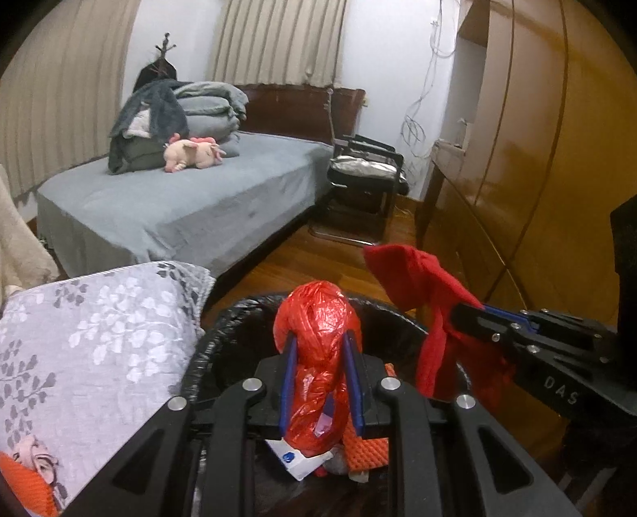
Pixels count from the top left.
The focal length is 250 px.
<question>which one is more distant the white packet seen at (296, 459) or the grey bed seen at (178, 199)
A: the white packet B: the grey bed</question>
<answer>B</answer>
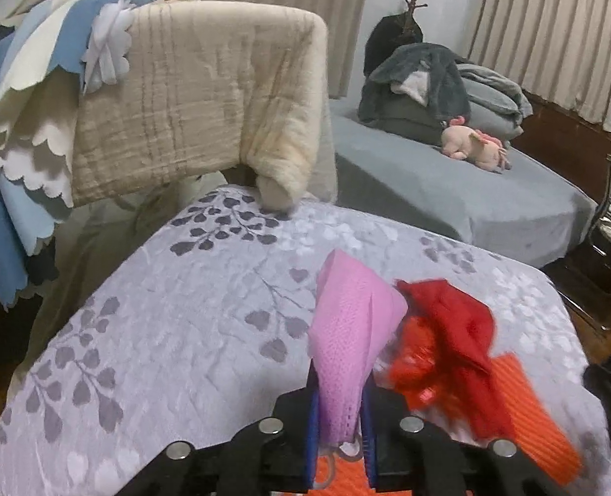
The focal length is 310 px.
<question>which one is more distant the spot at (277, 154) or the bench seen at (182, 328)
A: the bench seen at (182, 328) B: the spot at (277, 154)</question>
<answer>B</answer>
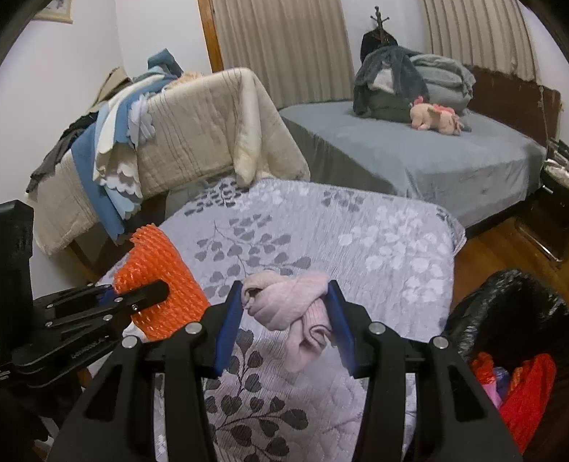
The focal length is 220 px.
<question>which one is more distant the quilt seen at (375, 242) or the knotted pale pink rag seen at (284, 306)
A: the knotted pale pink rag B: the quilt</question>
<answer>B</answer>
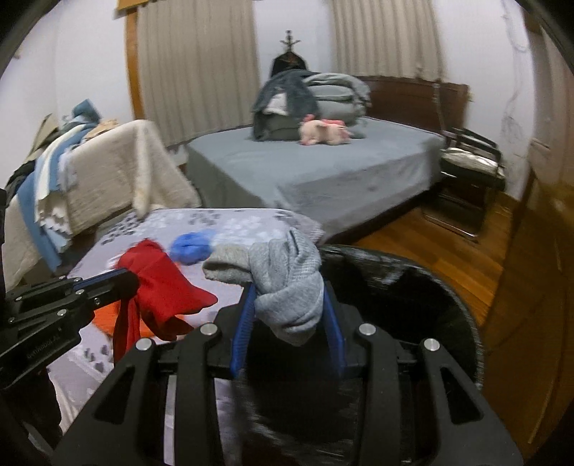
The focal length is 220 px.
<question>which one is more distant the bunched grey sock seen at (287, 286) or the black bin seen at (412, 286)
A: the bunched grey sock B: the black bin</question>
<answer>B</answer>
